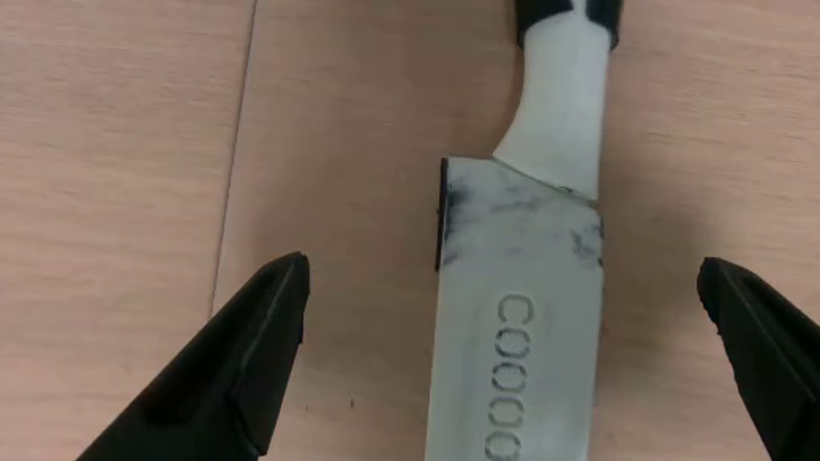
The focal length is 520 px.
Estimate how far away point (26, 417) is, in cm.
15.2
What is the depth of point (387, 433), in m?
0.155
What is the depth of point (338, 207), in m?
0.162
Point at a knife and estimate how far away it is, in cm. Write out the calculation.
Pixel: (520, 231)
Edge pixels: (439, 272), (602, 283)
Size in pixels = sqrt((602 - 439)^2 + (283 - 272)^2) = 163 px
Actual size ≈ 4.5 cm
Distance from the camera = focal length * actual size / size in pixels = 520 * 4.5 / 163 = 14.4 cm
